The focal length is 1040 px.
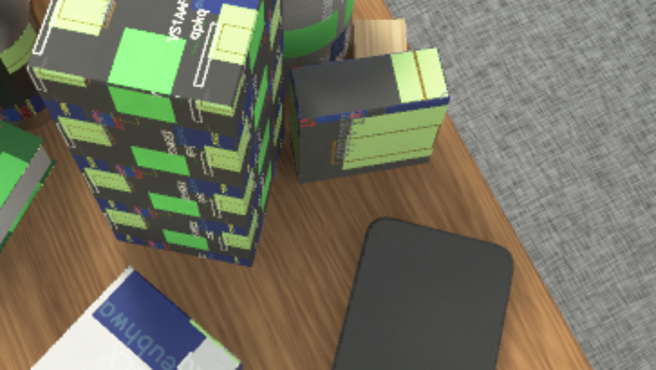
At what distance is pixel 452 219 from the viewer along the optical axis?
546mm

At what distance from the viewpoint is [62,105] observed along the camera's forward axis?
14.60 inches

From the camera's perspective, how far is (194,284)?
53.0cm

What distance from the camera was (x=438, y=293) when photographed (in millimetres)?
524

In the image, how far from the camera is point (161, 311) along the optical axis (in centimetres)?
49.8

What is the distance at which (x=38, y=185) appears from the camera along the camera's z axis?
0.544m
